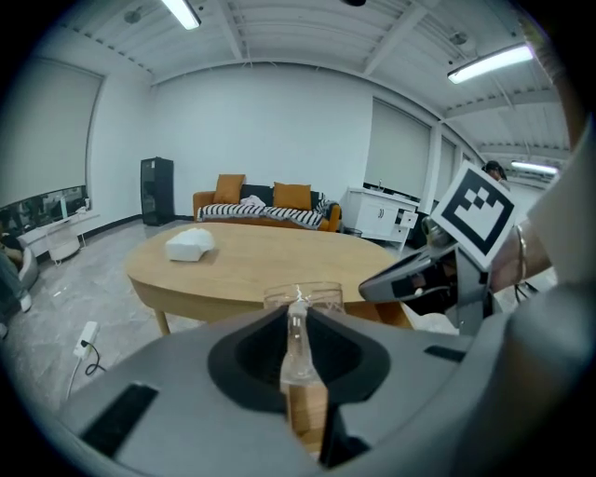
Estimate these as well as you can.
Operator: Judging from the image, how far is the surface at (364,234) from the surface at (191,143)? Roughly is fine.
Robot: 10 ft.
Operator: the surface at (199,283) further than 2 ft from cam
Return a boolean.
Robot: False
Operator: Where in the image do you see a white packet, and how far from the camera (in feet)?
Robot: (190,243), 1 ft
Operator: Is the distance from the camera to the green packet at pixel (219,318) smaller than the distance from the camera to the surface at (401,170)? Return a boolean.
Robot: Not in the image.
